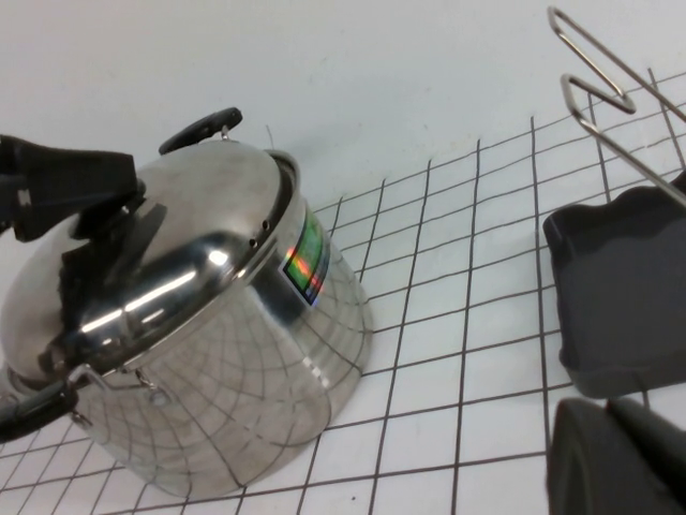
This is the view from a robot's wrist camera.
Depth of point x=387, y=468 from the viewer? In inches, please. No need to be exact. 15 in
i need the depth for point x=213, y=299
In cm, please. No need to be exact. 34 cm
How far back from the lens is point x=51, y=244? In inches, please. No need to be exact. 16 in
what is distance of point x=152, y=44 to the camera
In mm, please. 572 mm
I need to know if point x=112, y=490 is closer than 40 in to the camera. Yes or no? yes
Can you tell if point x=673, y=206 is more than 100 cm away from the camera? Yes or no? no
